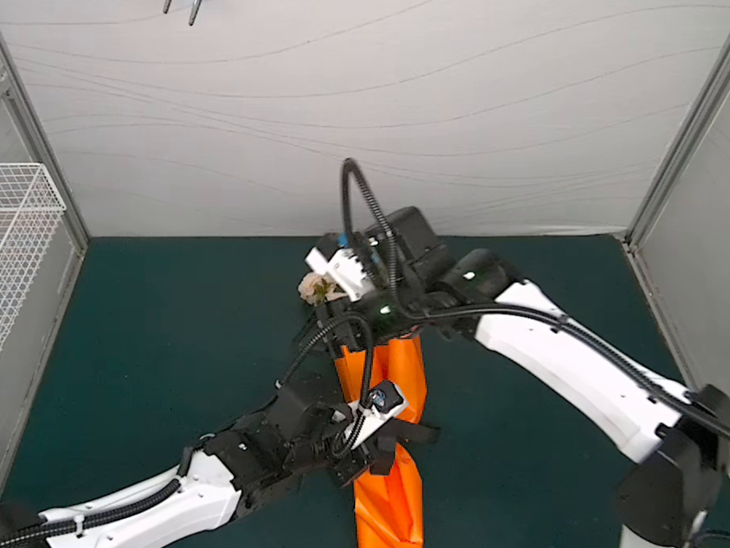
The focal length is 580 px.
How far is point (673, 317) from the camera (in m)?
1.172
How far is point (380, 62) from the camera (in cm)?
96.2
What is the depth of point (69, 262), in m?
1.230
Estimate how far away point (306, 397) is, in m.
0.622
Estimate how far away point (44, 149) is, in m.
1.069
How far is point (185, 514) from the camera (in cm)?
52.5
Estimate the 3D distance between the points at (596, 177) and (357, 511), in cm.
81.9
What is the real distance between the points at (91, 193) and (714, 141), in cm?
118.1
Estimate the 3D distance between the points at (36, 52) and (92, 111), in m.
0.120
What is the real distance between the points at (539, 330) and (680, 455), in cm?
14.7
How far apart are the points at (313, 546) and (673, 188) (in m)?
0.949
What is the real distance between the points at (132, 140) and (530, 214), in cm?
81.7
